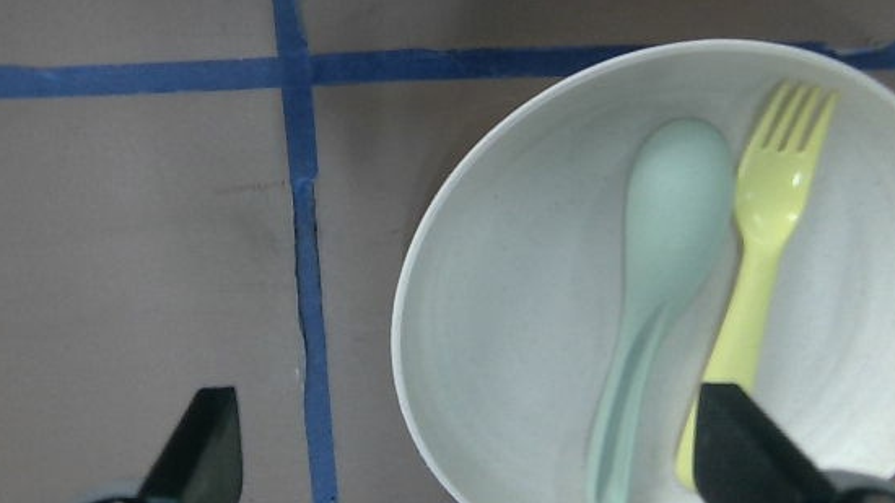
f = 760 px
how much distance between gripper fingers and the spoon
a) 0.094 metres
b) 0.136 metres
-> b) 0.136 metres
The fork, left of the hand or right of it?
a) left
b) right
-> b) right
Robot self-check: advance 0.05 metres in gripper direction; still short of the fork?
a) Yes
b) No
-> a) Yes
